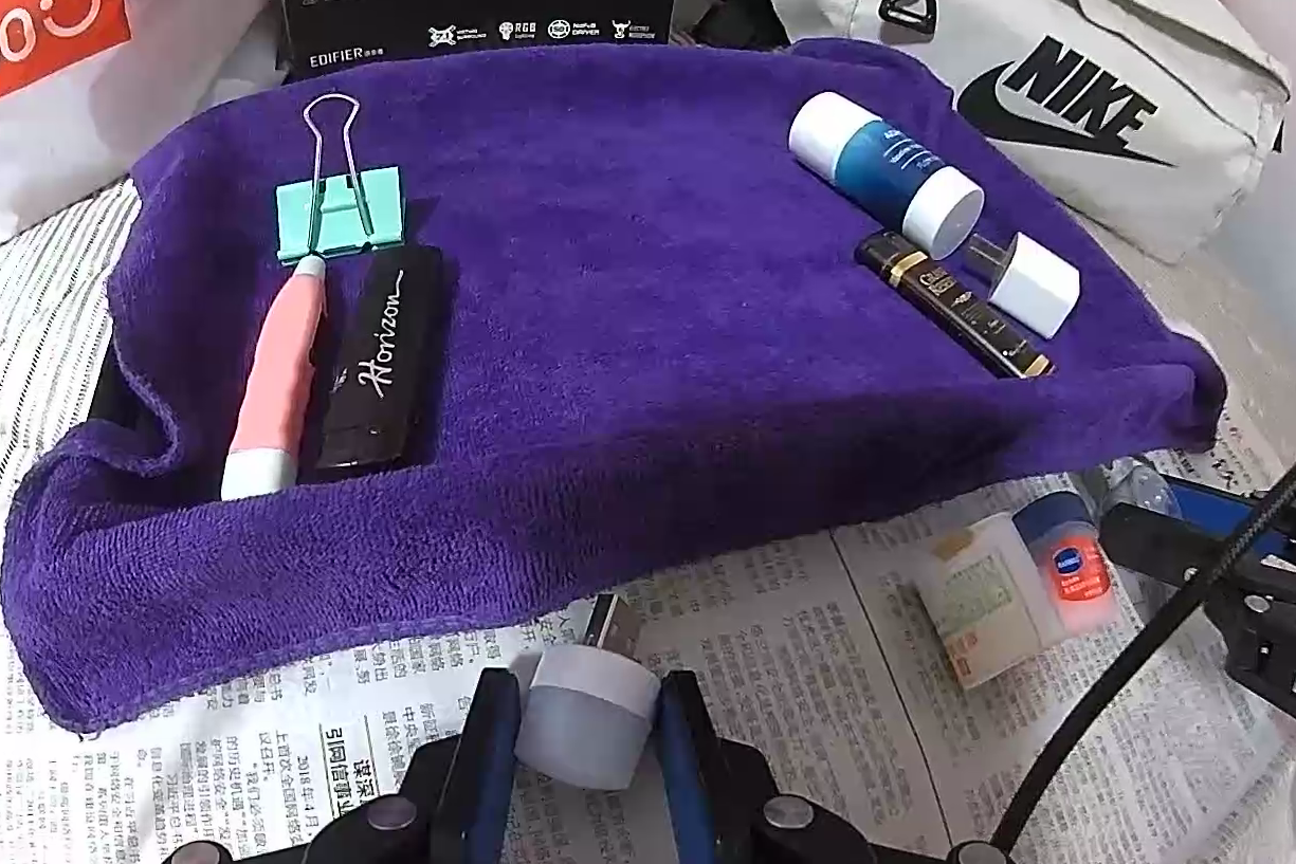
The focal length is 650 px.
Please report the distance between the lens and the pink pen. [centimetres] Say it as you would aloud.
fourteen centimetres

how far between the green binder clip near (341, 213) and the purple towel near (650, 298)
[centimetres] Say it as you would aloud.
ten centimetres

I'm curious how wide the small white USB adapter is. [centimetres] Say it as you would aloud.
two centimetres

